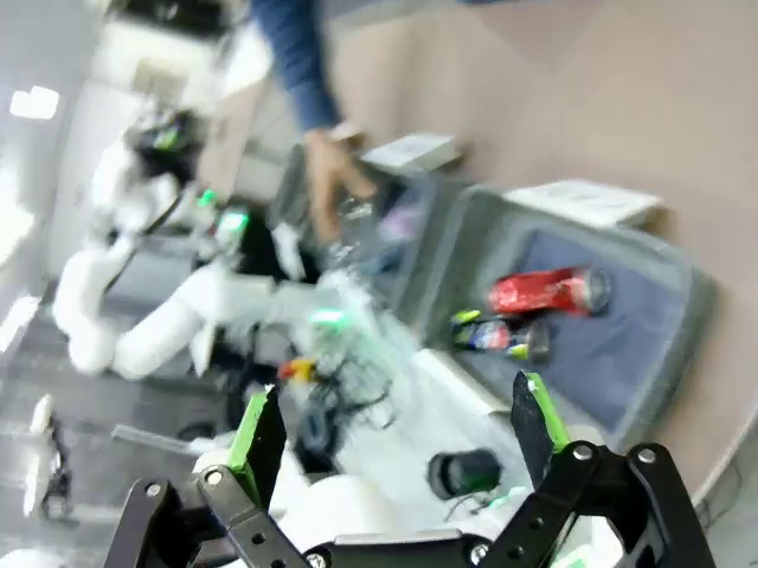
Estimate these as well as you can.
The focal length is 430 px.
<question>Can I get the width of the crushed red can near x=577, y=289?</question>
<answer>About 0.041 meters.</answer>
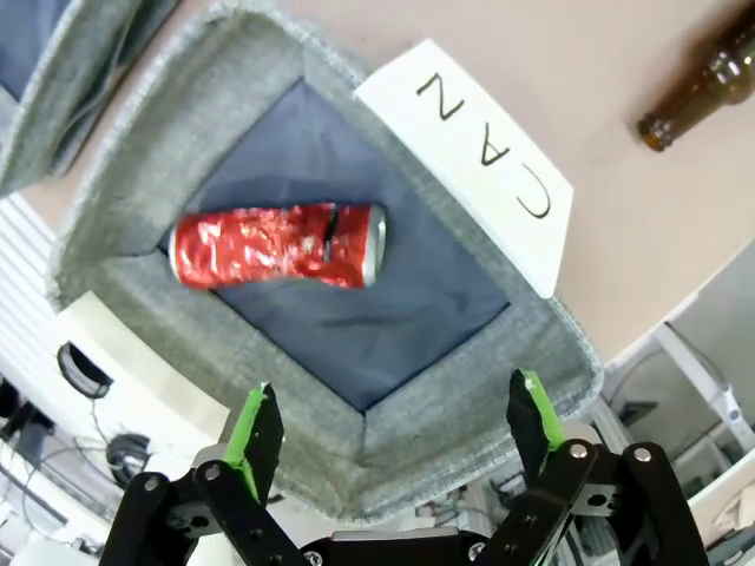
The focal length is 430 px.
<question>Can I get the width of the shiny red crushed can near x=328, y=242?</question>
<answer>About 0.042 meters.</answer>
